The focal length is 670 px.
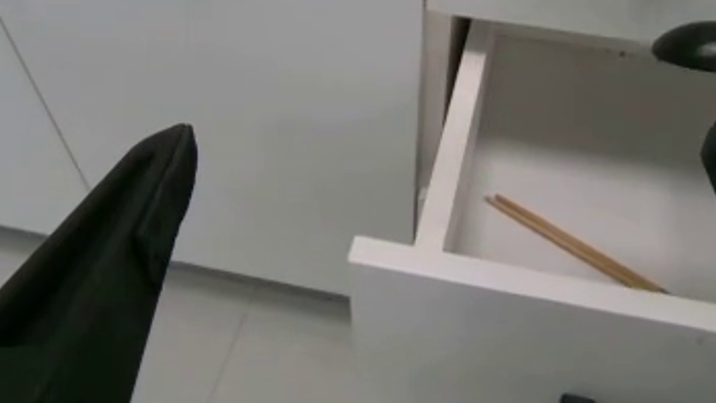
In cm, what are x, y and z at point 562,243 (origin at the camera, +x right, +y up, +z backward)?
(17.1, -3.6, -55.5)

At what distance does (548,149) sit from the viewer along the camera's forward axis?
62.3cm

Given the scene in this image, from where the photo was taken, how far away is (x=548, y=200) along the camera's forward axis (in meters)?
0.589

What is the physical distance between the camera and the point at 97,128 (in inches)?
26.61

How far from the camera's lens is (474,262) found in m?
0.324

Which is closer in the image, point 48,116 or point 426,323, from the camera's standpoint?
point 426,323

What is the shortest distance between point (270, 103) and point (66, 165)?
0.925 ft

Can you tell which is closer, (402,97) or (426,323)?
(426,323)

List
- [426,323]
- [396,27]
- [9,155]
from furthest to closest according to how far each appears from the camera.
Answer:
[9,155] > [396,27] > [426,323]

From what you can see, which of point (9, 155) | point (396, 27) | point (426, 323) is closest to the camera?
point (426, 323)

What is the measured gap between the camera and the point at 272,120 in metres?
0.606

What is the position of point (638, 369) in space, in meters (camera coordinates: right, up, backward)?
(0.146, -0.088, -0.341)

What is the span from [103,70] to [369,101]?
0.244 m

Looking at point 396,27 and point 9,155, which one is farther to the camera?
point 9,155

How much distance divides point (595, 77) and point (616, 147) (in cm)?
9.5

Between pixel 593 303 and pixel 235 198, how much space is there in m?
0.466

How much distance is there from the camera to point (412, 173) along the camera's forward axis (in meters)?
0.611

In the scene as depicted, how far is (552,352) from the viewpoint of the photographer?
1.143ft

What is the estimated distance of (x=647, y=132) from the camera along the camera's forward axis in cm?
63.1

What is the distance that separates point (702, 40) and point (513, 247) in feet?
0.918

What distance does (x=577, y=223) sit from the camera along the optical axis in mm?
576

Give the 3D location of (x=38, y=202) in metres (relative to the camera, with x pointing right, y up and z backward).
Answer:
(-0.374, -0.001, -0.809)
